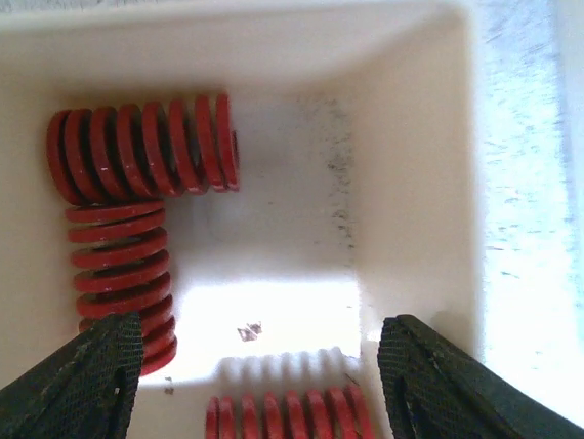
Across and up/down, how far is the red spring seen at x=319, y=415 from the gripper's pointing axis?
It's 0.7 in to the right and 2.1 in down.
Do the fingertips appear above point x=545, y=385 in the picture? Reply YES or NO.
YES.
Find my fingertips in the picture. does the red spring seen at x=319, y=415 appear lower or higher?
In the picture, the red spring seen at x=319, y=415 appears lower than the fingertips.
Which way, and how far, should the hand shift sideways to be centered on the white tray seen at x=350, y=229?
That's 1.2 in to the right.
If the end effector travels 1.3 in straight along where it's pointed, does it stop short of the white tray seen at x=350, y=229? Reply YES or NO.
YES
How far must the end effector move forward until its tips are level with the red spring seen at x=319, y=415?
I'd say 0.7 in.
